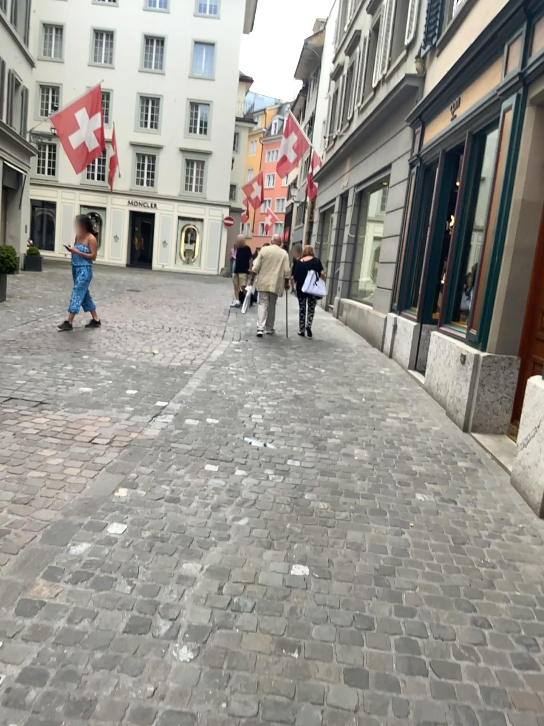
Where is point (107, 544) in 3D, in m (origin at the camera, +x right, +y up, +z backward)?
(-0.73, -0.85, -2.73)

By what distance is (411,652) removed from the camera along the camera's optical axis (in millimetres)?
2193

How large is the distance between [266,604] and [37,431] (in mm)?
2335

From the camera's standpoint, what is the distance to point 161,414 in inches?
189

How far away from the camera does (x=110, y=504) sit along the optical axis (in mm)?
3125

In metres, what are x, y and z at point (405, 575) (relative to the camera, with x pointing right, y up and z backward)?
(0.61, -0.99, -2.73)

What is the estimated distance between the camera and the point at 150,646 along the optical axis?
210 centimetres

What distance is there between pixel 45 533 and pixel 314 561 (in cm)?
124

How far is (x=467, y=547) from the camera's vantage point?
10.1 ft

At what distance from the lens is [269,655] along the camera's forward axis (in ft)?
6.93

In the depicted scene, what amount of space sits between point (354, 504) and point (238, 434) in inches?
52.7

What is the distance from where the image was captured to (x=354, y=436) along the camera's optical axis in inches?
188

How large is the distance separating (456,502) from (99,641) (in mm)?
2306

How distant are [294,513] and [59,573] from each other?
1291 mm

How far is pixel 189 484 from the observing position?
11.6 feet

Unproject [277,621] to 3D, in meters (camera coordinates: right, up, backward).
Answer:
(0.03, -1.01, -2.31)

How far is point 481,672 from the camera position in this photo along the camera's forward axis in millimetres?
2127
